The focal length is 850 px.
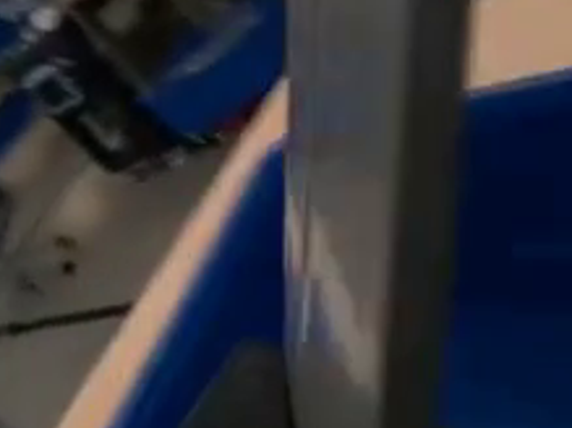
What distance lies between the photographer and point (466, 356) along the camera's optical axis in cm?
66.9

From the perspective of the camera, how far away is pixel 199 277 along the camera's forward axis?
0.611 metres

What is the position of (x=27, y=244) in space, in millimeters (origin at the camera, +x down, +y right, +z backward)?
(163, -1389, -4432)

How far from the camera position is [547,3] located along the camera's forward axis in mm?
1093

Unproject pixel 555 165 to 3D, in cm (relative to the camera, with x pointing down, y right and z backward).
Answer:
(-3.2, 17.9, -58.2)

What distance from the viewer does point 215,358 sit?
0.579 m

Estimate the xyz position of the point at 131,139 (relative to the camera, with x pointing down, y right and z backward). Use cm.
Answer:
(-34.1, -71.8, -387.4)

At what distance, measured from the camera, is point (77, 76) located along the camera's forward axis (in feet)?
12.178

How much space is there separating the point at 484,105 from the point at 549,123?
47 millimetres

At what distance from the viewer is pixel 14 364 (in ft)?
11.784

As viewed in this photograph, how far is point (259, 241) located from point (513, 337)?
207 millimetres

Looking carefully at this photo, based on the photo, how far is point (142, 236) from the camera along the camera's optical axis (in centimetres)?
365.5

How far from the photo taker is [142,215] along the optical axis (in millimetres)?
3837

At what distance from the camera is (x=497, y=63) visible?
1072 mm
